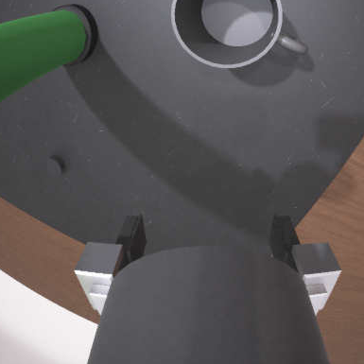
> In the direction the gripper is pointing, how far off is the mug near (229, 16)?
21.3 centimeters.
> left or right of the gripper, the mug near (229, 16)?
Confirmed: right.
